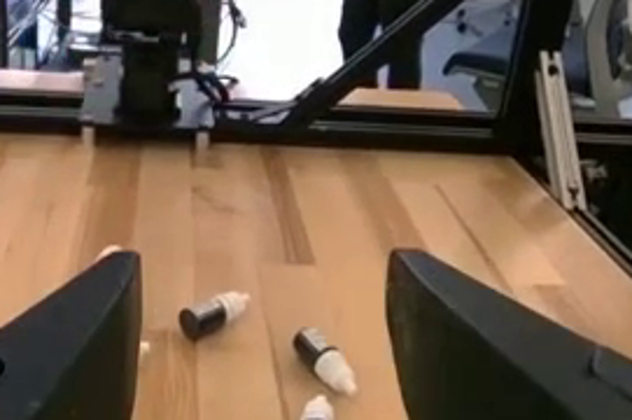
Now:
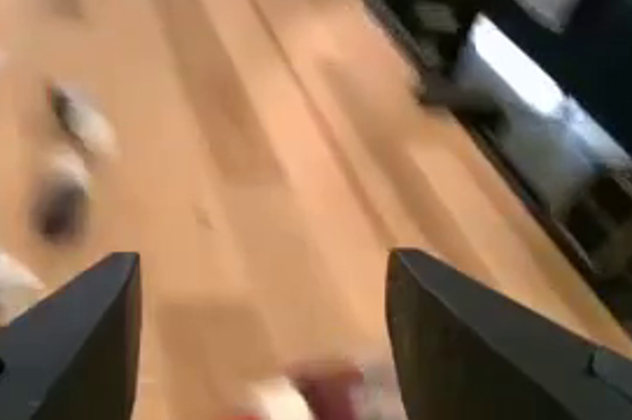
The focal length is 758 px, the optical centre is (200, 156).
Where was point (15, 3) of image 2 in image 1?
[255, 253]
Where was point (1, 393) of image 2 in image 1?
on the gripper
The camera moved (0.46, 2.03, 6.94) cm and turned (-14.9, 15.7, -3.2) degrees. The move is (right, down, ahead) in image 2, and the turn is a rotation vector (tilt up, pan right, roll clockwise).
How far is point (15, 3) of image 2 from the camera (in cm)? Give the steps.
In image 1: (255, 253)
Lens distortion: small
Corrected for the turn = (255, 253) rotated by (14.9, -15.7, 3.2) degrees = (44, 51)
Parallax in y = 51 - 3 = 48 px
Pixels from centre = 51 - 156 = -105 px
Depth = (focal length * move down - pixels from centre * move ahead) / parallax = (758 * 2.03 - (-105) * 6.94) / 48 = (1538.74 - (-728.7)) / 48 = 2267.44 / 48 = 47.2 cm
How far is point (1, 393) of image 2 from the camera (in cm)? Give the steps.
In image 1: it moves with the camera, so can't triangulate
Depth by eye ~ 6.5 cm
